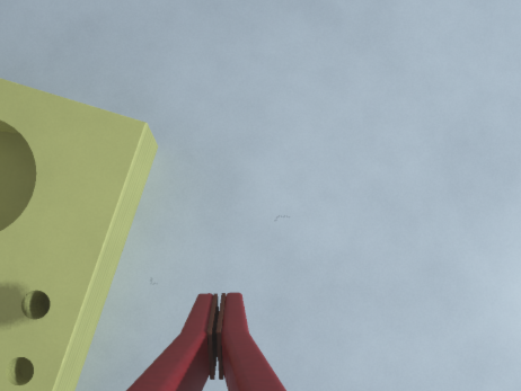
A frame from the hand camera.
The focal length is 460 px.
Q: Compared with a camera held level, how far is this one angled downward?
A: 77°
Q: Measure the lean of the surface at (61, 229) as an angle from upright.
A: 90°
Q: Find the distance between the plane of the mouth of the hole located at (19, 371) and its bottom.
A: 1.3 cm
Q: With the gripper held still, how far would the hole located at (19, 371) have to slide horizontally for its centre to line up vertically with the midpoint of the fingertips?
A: 8.4 cm
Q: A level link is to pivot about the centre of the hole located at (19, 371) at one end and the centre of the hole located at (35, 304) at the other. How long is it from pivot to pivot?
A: 2.7 cm
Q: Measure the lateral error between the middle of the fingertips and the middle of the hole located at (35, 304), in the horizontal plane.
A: 7.6 cm
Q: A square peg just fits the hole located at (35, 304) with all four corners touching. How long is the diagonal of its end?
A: 1.2 cm
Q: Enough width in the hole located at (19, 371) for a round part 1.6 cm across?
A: no
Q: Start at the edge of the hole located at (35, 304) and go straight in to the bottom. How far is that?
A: 2.3 cm
